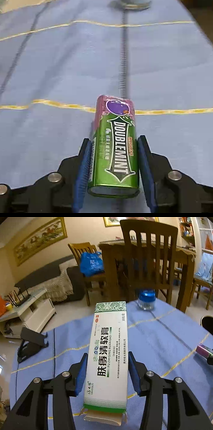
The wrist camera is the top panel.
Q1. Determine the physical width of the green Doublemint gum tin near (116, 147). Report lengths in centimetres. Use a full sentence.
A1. To fit around the green Doublemint gum tin near (116, 147), the fingers should spread 2.8 centimetres.

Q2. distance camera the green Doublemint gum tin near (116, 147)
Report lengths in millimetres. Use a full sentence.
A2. The estimated depth of the green Doublemint gum tin near (116, 147) from the camera is 110 millimetres.

